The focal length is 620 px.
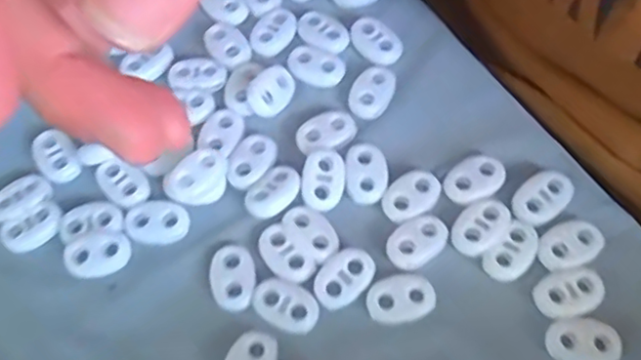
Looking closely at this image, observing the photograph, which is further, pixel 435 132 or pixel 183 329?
pixel 435 132

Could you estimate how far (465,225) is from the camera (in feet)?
0.690

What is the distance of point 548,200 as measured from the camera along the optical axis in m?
0.215

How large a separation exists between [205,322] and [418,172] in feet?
0.297

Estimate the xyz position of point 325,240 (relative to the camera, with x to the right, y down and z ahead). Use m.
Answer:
(0.002, 0.021, 0.208)

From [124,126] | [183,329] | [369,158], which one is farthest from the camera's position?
[369,158]

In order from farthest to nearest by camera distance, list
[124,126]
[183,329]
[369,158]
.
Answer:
[369,158] → [183,329] → [124,126]

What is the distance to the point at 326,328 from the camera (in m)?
0.198

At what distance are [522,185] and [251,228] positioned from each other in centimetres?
9.6

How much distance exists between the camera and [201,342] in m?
0.197

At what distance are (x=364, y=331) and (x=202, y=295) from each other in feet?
0.181

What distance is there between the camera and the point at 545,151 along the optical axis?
22.6 cm

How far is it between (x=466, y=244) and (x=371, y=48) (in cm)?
8.7

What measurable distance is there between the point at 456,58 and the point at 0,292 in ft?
0.619

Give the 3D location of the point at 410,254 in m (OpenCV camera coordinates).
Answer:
(0.030, 0.025, 0.206)

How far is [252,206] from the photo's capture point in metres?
0.211

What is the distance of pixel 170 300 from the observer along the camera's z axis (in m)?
0.203

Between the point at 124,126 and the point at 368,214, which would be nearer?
the point at 124,126

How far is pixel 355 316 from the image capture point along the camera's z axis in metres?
0.199

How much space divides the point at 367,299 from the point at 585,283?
0.070m

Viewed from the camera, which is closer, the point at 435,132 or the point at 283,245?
the point at 283,245

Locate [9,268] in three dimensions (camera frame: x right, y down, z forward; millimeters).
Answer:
(-107, 31, 206)

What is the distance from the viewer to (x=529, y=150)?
225mm
